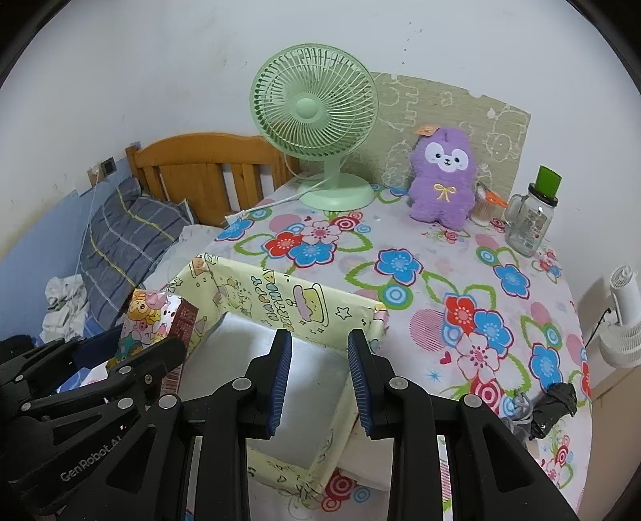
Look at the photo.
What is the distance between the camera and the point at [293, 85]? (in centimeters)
29.8

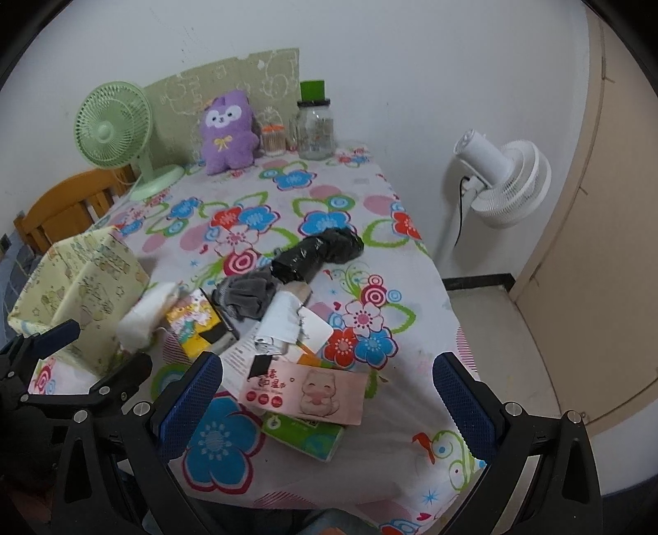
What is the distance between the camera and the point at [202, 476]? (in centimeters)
14.1

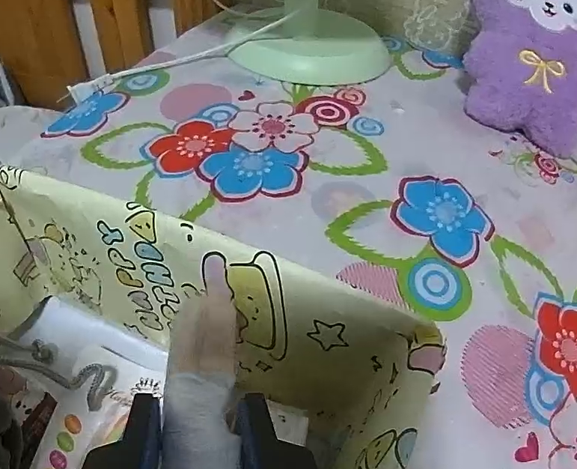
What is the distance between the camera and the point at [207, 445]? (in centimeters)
10.0

